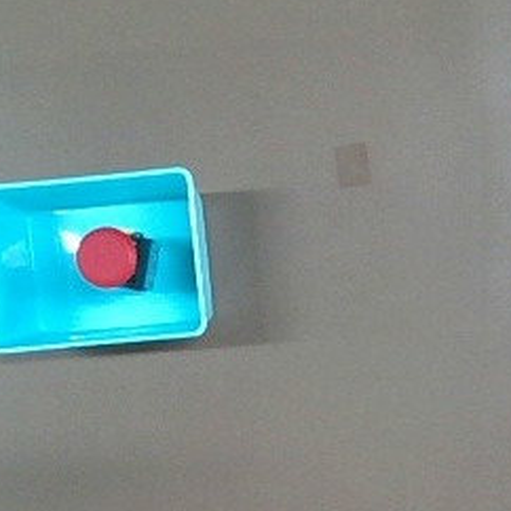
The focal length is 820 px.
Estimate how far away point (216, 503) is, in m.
0.61
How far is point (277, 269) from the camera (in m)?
0.59
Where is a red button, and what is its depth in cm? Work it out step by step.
Location: (106, 256)
Edges: (77, 258), (138, 258)
Span in pixels = 138 - 77 = 61 px
Physical span: about 3.8 cm
Depth = focal length * physical span / span in pixels = 820 * 3.8 / 61 = 51.1 cm
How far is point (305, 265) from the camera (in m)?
0.59
